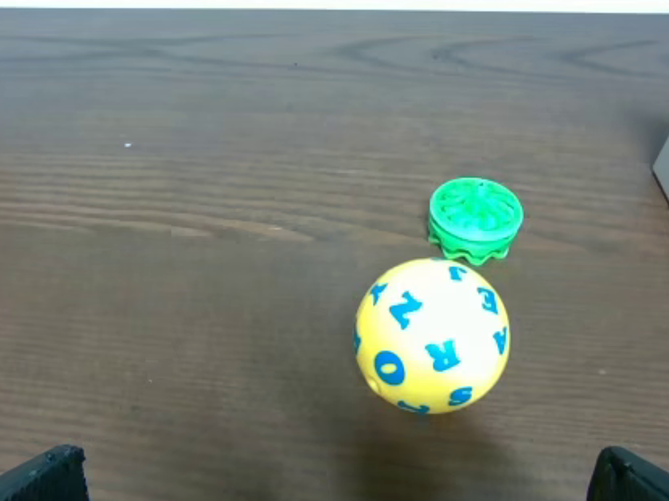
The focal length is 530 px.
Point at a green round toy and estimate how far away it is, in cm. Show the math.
Position in the image: (474, 218)
Edge pixels: (429, 207), (518, 232)
Apparent span = sqrt((518 - 429)^2 + (232 - 207)^2) = 92 px
True span ≈ 5.0 cm
Depth = focal length * true span / apparent span = 530 * 5.0 / 92 = 28.8 cm
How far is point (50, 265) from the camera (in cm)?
30.7
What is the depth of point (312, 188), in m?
0.348
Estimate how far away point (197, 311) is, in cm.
28.1
